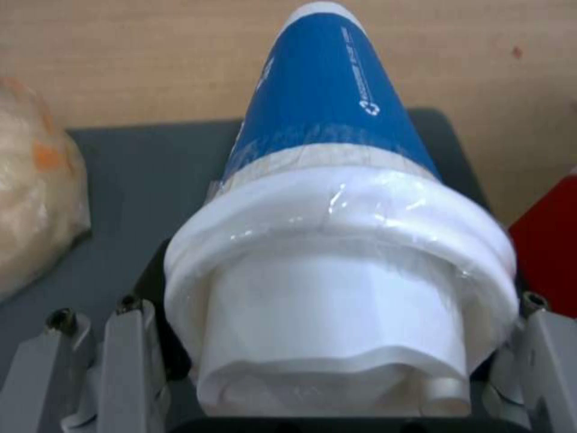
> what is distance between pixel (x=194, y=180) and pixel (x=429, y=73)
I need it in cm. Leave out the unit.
20.6
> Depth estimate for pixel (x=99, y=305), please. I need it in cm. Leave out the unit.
14.4
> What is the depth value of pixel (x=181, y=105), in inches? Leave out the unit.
8.2
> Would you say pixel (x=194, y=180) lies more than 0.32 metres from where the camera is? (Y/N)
N
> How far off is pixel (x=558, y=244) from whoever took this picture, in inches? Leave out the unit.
5.7
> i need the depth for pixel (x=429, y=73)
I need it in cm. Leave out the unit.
25.1
